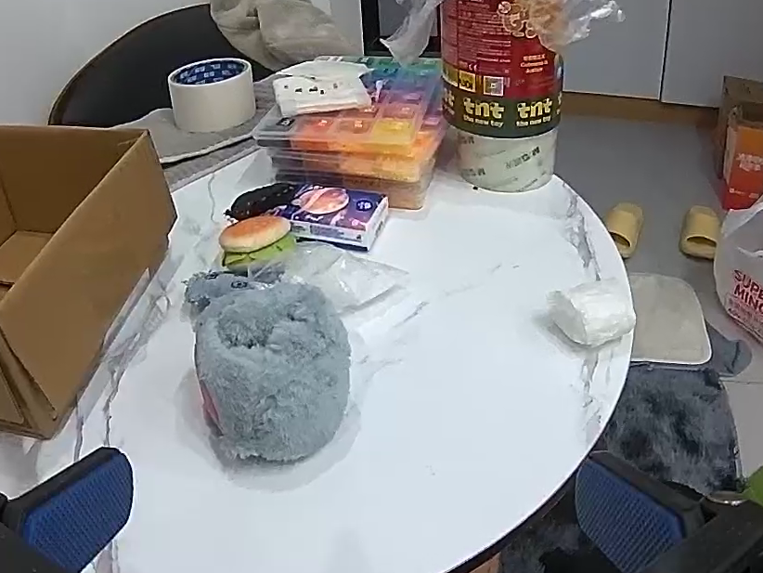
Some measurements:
Which is physically smaller: the cardboard box seen at (6, 339), or the tape roll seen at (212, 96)? The tape roll.
If the cardboard box seen at (6, 339) stays put, does the tape roll need a nudge closer to the camera or farther from the camera to meet it? Closer.
Looking from the tape roll in the image, is the cardboard box seen at (6, 339) up or down? Down.
Horizontal direction for moving the tape roll to the cardboard box seen at (6, 339)? (left/right) Left.
